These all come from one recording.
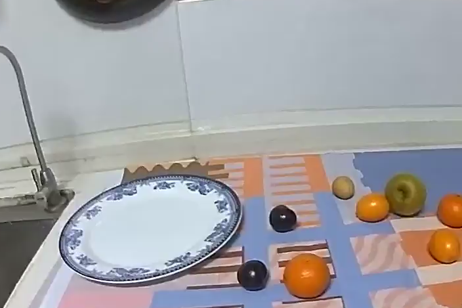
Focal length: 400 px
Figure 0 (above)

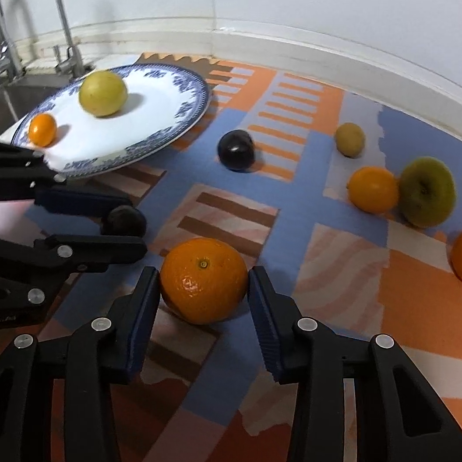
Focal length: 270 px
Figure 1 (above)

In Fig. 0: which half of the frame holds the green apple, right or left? Right
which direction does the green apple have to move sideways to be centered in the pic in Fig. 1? Left
